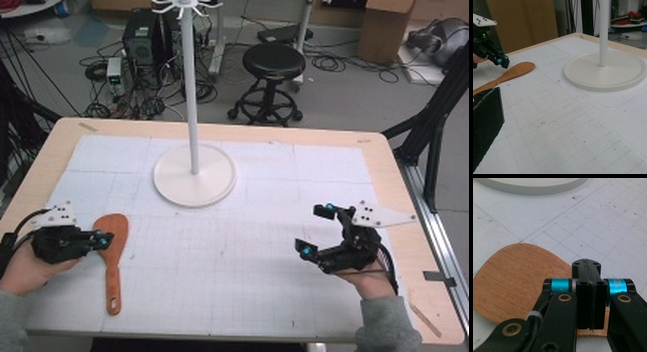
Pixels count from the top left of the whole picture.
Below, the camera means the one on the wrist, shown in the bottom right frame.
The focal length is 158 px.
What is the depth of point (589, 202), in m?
0.221
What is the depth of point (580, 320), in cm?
7.7
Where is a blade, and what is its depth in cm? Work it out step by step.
Position in the image: (513, 283)
Endpoints: (479, 312), (548, 251)
Size in pixels = √((548 − 479)² + (312 − 251)²) = 92 px
True size ≈ 7.8 cm
Depth = focal length × true size ÷ size in pixels = 158 × 7.8 ÷ 92 = 13.4 cm
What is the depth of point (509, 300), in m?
0.124
